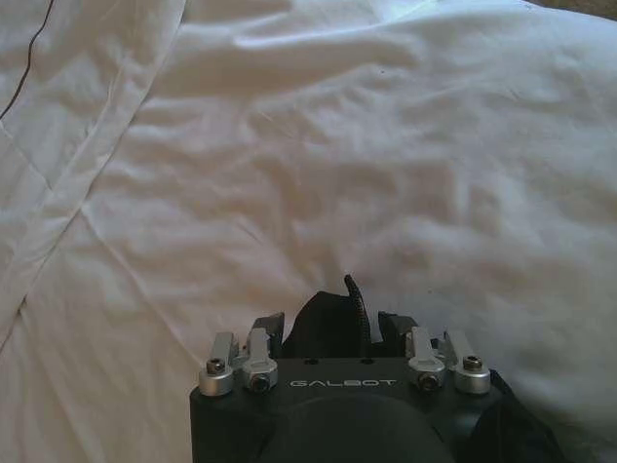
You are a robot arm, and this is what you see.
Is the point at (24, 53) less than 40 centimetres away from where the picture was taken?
no
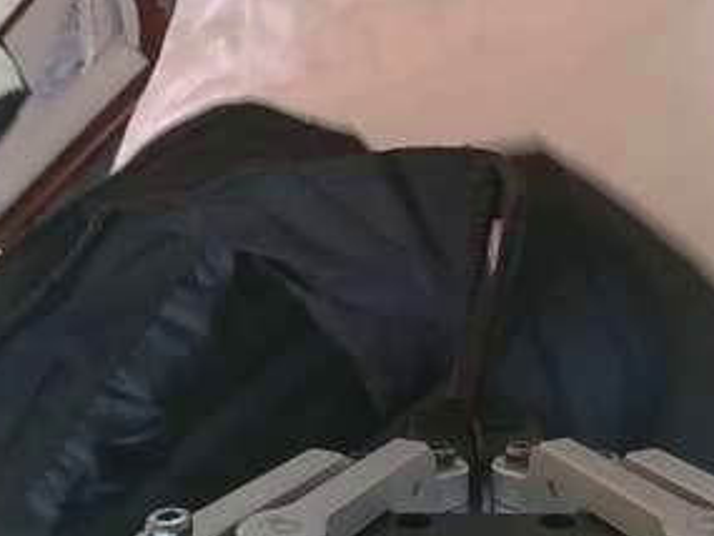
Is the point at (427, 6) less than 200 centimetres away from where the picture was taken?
yes
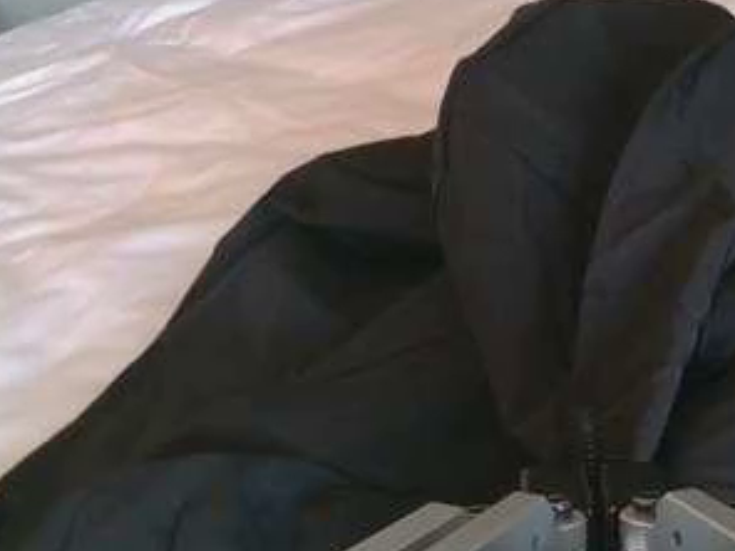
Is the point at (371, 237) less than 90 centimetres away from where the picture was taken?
yes
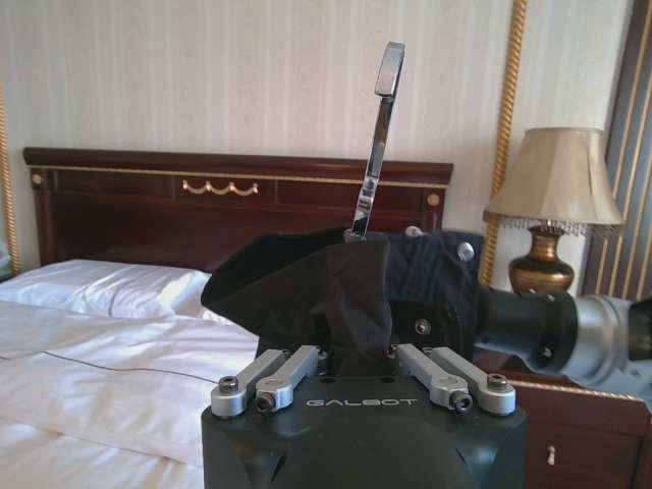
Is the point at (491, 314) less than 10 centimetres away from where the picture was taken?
no
